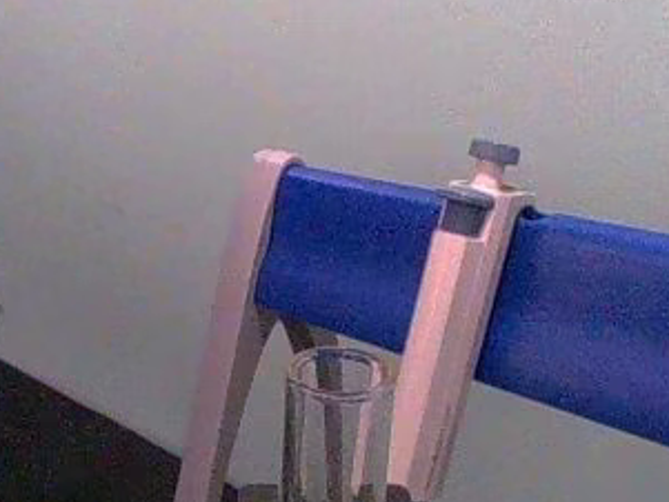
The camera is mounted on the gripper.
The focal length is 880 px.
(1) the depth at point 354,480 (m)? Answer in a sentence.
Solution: The camera is separated from point 354,480 by 0.137 meters.
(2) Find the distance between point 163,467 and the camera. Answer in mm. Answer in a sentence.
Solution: From where the picture was taken, point 163,467 is about 665 millimeters away.
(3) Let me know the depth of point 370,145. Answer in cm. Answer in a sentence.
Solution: From where the picture was taken, point 370,145 is about 51.2 centimeters away.
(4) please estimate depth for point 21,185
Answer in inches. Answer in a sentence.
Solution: From the lens, point 21,185 is about 30.1 inches away.
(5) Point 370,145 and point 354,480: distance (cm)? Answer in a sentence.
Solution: Point 354,480 lies at a distance from point 370,145 of about 38.7 centimeters.
